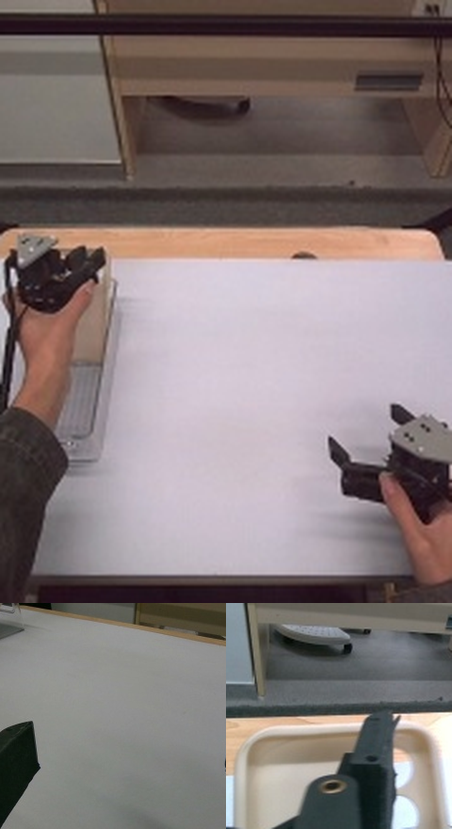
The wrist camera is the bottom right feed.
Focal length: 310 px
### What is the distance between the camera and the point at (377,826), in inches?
about 3.2 in

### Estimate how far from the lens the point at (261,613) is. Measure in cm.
about 126.1 cm

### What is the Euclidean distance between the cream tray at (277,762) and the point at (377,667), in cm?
about 164.9 cm

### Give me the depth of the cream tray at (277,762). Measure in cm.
about 13.6 cm

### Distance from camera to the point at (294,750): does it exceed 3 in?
yes

